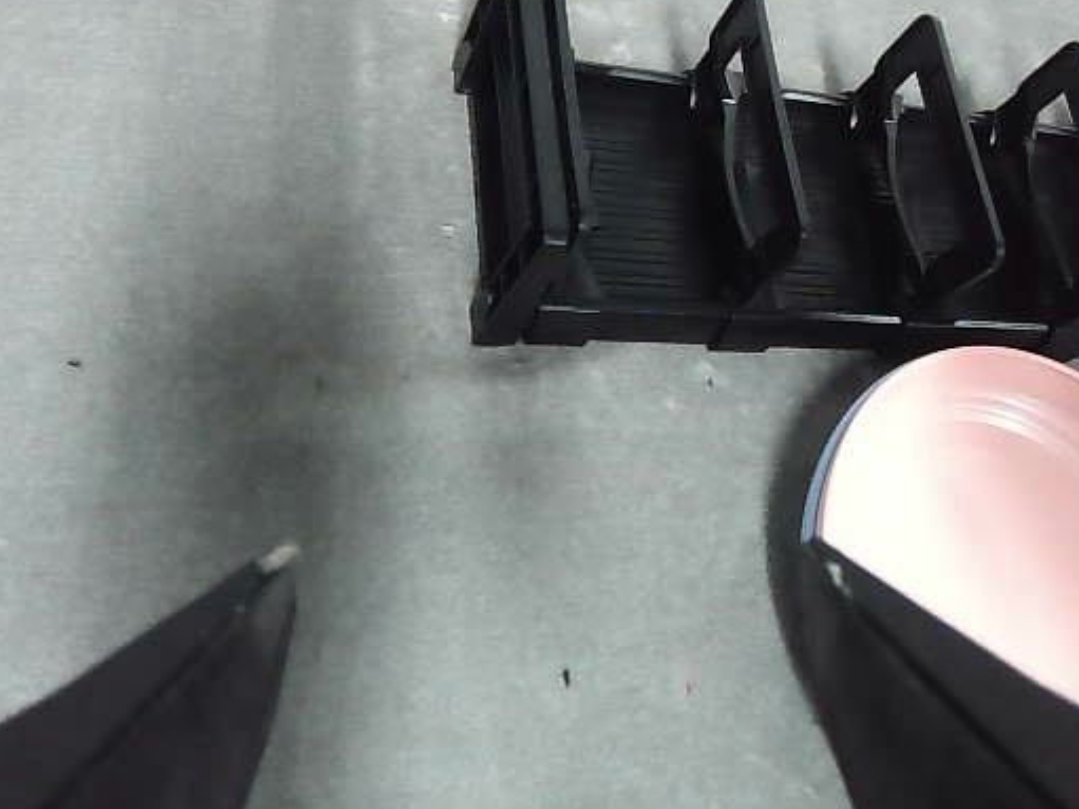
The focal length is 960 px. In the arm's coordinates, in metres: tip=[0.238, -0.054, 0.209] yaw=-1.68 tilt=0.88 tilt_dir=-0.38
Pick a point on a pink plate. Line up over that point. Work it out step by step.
Pink plate: at (1039, 533)
Going straight down, the gripper lands at: (361, 731)
Error right in the picture ≈ 0.252 m
Error up in the picture ≈ 0.076 m
Picture right, in the arm's axes = (cos(yaw), sin(yaw)) = (cos(-1.68), sin(-1.68)) = (-0.109, -0.994)
Picture up, in the arm's axes = (-sin(yaw), cos(yaw)) = (0.994, -0.109)
Move = error right × picture right + error up × picture up = 0.252 × (-0.109, -0.994) + 0.076 × (0.994, -0.109) = (0.048, -0.259) m
Goal = tip + move = (0.238, -0.054) + (0.048, -0.259) = (0.286, -0.313) m
Length of the move = √(0.048² + (-0.259)²) = 0.263 m
Lined up to begin with (within 0.02 m)? 0.263 ≥ 0.02, so no
